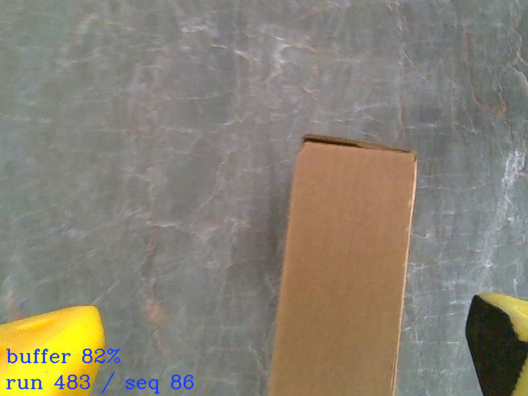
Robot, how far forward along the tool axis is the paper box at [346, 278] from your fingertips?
About 3.6 cm.

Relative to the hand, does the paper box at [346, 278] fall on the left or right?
Right.

